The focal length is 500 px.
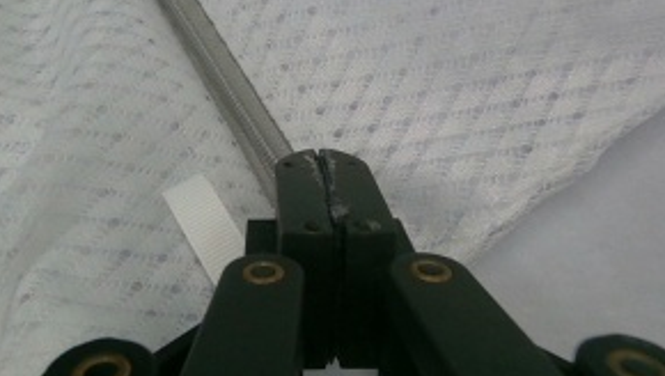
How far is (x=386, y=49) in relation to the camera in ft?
0.414

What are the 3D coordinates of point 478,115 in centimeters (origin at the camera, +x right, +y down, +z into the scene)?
(3.3, -1.6, 11.6)

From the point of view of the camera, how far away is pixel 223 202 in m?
0.099

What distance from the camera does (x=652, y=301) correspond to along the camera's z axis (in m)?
0.100

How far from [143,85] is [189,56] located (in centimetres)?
1.5

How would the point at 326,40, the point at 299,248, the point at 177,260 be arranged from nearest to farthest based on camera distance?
1. the point at 299,248
2. the point at 177,260
3. the point at 326,40

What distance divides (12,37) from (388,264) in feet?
0.409

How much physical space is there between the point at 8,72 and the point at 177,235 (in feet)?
0.236

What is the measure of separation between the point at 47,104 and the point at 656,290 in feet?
0.454

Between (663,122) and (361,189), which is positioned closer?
(361,189)

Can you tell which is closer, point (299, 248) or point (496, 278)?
point (299, 248)

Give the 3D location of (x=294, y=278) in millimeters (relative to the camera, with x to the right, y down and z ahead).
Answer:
(-5, 12, 66)

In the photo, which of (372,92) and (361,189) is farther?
(372,92)

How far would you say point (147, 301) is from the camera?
9.2 centimetres

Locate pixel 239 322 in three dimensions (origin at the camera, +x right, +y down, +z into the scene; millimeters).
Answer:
(-11, 16, 57)

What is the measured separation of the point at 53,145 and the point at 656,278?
0.127 meters

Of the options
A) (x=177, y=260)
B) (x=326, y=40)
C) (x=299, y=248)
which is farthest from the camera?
(x=326, y=40)

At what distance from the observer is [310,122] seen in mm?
112

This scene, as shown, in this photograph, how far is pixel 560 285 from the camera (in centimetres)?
10.3

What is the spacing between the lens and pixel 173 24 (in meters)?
0.126

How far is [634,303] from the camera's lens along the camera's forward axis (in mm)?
100

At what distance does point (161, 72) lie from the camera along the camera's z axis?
11.4 cm

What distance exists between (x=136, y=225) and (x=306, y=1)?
0.253ft
